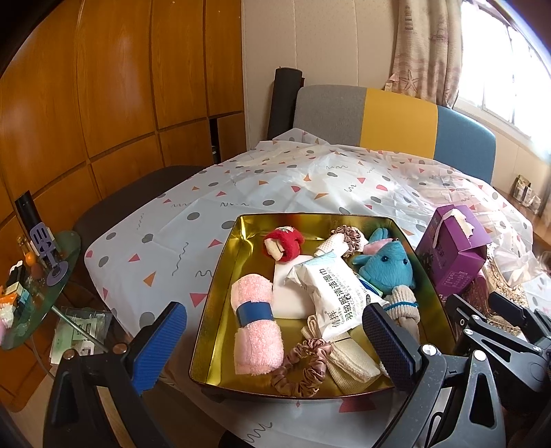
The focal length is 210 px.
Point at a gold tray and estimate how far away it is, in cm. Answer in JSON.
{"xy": [241, 257], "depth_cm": 34.7}
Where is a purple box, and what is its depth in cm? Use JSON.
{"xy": [448, 255], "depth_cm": 19.4}
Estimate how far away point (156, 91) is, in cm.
71.1
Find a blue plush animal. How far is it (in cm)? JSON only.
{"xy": [387, 270], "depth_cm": 24.0}
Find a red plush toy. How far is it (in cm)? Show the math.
Pixel: (282, 243)
Endpoints: (273, 230), (294, 258)
Size in pixels = sqrt((294 - 273)^2 + (258 - 230)^2) = 35 px
Physical size: about 4.7 cm
Distance = focal length * physical size / size in pixels = 210 * 4.7 / 35 = 28.2 cm
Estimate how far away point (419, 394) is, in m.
0.040
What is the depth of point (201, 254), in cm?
35.9
